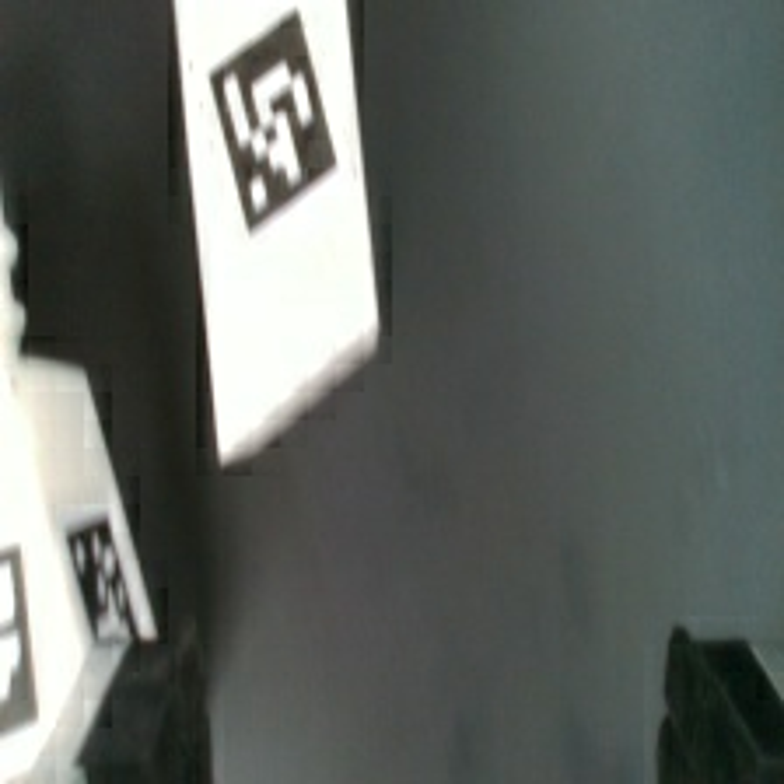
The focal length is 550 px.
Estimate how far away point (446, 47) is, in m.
0.151
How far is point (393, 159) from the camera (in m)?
0.150
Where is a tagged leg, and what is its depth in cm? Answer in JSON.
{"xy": [54, 544], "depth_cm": 11.3}
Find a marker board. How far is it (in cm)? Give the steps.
Pixel: (288, 246)
Opposite edges: (199, 232), (366, 216)
Size in the image = sqrt((366 - 199)^2 + (232 - 216)^2) = 168 px
Real size: about 3.4 cm
Depth = focal length * real size / size in the image = 550 * 3.4 / 168 = 11.1 cm
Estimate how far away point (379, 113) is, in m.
0.150
